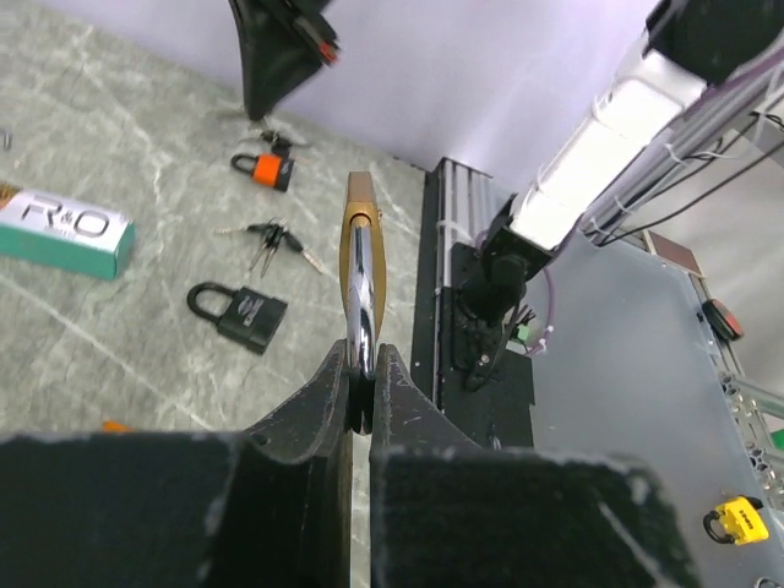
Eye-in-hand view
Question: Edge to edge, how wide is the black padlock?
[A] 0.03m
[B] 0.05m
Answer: B

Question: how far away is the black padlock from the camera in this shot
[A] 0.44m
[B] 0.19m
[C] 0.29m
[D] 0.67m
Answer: A

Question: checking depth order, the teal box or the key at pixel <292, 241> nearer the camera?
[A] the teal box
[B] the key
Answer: A

